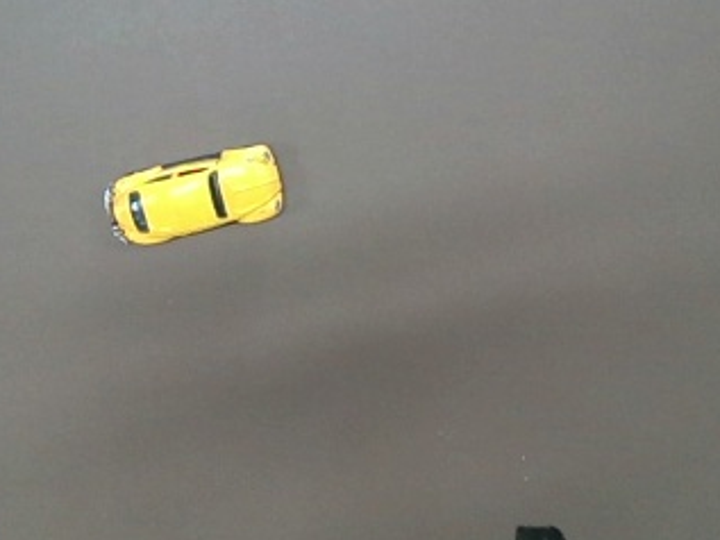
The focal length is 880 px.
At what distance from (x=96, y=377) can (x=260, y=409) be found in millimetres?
111

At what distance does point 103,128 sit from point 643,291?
1.206 feet

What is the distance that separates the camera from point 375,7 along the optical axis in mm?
538

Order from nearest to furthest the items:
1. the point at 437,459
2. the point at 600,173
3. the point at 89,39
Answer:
the point at 89,39
the point at 600,173
the point at 437,459

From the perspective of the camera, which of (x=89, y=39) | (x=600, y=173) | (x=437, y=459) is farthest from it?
(x=437, y=459)

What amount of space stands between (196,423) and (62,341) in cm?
10.4

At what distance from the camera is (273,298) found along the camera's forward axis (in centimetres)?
57.8

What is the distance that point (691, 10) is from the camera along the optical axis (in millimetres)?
551

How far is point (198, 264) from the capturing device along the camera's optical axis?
0.570m

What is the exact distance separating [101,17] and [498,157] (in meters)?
0.265

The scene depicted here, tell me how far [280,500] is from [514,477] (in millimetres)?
161

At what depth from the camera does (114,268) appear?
1.860 ft

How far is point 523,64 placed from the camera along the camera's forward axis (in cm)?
55.3

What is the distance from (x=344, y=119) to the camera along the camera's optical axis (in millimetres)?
553

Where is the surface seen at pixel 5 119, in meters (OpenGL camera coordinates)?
(-0.224, 0.095, -0.540)

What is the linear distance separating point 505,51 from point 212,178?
199 millimetres

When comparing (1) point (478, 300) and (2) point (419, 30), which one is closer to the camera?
(2) point (419, 30)

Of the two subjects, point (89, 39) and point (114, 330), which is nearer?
point (89, 39)

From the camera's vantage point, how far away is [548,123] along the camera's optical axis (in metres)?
0.562

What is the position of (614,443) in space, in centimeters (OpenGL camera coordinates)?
(17.2, -11.7, -61.7)

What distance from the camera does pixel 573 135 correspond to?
1.854 feet

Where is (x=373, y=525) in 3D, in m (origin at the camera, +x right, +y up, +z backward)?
(0.008, -0.175, -0.620)

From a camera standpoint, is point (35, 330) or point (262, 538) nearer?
point (35, 330)
